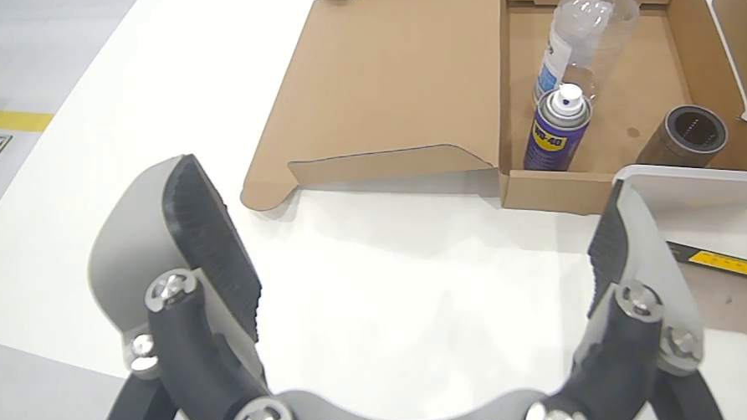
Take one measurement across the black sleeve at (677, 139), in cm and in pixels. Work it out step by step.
True size ≈ 4.9 cm
Endpoints: (658, 126), (710, 162)
Size in the image = √((710 - 658)² + (162 - 126)²) = 63 px
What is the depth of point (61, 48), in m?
1.953
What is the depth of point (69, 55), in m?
1.910
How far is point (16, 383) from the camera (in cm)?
110.0
